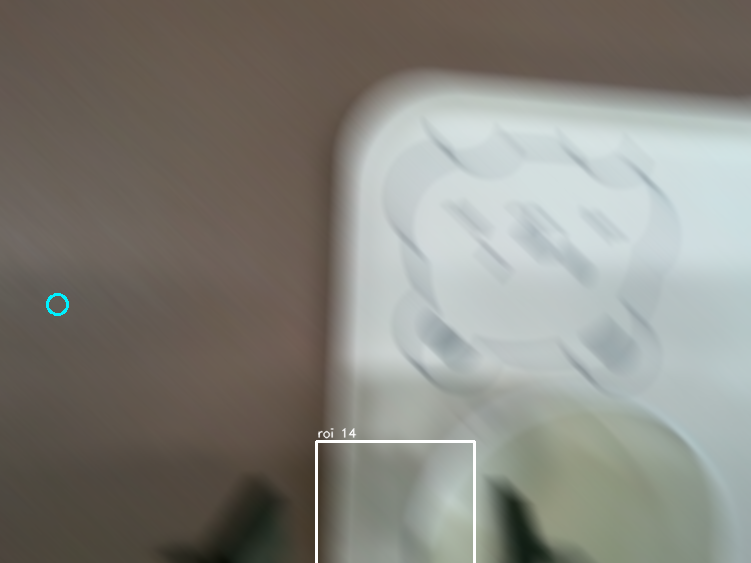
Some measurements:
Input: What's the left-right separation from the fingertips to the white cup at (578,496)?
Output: right 6.4 centimetres
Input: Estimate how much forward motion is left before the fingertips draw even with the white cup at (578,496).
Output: approx. 3.8 centimetres
